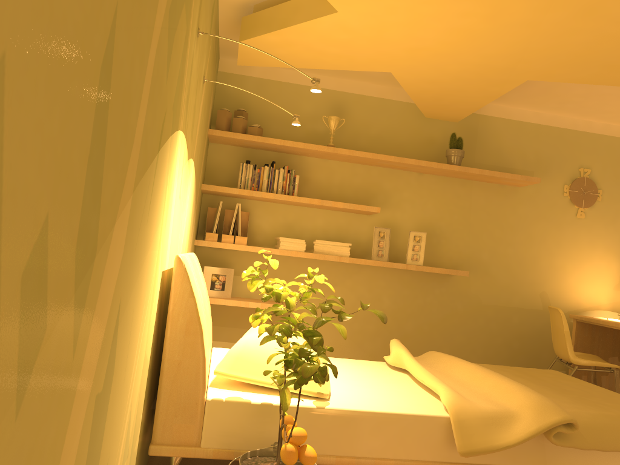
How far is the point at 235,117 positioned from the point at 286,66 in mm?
727

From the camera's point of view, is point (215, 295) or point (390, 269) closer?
point (215, 295)

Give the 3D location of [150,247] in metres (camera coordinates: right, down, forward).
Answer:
(-0.46, 0.04, 1.55)

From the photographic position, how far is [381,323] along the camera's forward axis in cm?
432

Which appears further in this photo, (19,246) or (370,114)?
(370,114)

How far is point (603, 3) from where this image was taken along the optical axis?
2285mm

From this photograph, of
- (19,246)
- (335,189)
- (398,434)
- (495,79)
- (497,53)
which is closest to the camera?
(19,246)

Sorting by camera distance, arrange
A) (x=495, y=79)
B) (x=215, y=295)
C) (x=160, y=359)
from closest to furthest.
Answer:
(x=160, y=359) < (x=495, y=79) < (x=215, y=295)

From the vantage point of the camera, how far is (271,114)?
4.23 meters

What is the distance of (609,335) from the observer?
14.6 feet

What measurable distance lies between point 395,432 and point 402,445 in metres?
0.06

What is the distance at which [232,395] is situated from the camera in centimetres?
204

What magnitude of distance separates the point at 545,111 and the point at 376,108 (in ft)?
4.83

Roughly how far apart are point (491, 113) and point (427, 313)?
1.76m

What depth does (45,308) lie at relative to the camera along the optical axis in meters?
0.66

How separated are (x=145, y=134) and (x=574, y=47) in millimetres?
2402

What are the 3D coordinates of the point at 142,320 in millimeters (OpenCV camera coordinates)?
(-490, 258, 1570)

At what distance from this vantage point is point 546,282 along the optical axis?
4560mm

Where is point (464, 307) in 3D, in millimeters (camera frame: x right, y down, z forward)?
(1272, 617, 4432)

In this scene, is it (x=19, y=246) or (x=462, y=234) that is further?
(x=462, y=234)

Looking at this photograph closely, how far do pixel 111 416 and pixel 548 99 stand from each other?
13.5ft

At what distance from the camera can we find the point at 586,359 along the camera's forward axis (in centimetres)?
376

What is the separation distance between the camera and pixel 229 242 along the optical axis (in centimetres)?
387
